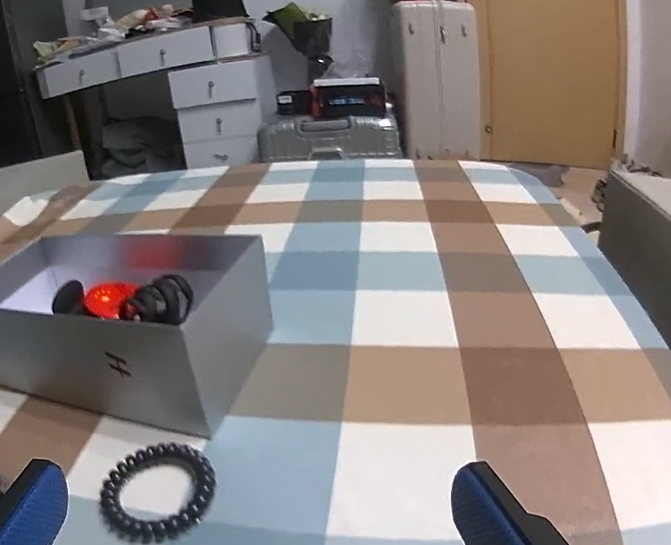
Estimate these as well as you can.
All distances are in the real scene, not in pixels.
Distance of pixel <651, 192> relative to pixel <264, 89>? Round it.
Roughly 165 centimeters.
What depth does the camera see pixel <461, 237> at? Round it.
Roughly 40 centimeters.
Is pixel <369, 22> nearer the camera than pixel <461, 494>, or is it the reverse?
Pixel <461, 494>.
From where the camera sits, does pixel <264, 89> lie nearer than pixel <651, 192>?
No.
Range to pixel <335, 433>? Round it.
Roughly 21 centimeters.
